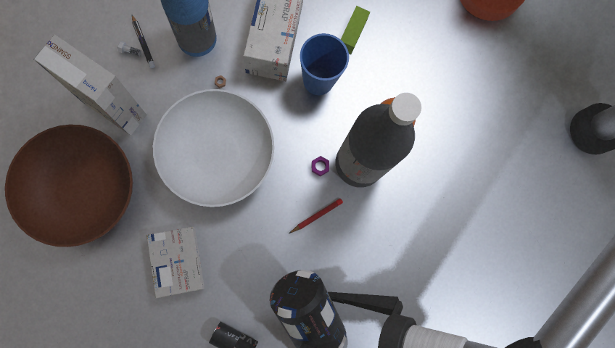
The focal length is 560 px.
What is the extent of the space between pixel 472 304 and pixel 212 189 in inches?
16.63

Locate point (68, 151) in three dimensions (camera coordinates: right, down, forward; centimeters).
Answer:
(-35.0, -3.3, 81.9)

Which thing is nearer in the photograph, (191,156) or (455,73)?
(191,156)

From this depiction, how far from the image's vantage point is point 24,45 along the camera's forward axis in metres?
0.853

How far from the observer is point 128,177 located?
2.624ft

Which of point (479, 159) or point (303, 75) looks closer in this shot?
point (303, 75)

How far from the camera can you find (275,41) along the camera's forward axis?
80.3 cm

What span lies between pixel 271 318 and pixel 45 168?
1.296 ft

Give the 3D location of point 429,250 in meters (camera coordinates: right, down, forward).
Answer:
(0.184, 0.115, 0.840)

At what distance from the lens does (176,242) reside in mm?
791

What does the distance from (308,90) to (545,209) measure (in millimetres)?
409

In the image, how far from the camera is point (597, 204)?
34.22 inches

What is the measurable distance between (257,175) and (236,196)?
0.042 meters

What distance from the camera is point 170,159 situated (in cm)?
81.7

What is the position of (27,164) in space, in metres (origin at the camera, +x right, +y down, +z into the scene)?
(-0.399, -0.014, 0.796)

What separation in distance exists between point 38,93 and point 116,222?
248 mm

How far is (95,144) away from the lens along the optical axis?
0.816m

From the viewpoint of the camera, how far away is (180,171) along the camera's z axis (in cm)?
82.3

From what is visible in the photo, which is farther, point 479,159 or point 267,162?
point 479,159

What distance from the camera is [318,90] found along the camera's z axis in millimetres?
840

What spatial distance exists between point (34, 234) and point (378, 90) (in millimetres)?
542
